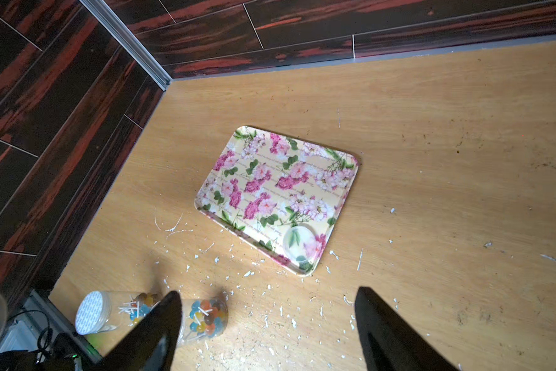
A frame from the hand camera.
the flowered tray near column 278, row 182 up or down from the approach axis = down
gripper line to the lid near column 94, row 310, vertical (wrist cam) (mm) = down: 217
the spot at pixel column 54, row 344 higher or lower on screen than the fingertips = lower
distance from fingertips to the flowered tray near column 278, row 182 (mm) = 329
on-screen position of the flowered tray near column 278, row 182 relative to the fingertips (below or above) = above
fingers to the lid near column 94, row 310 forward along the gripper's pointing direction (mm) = 139
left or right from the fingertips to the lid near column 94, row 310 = left
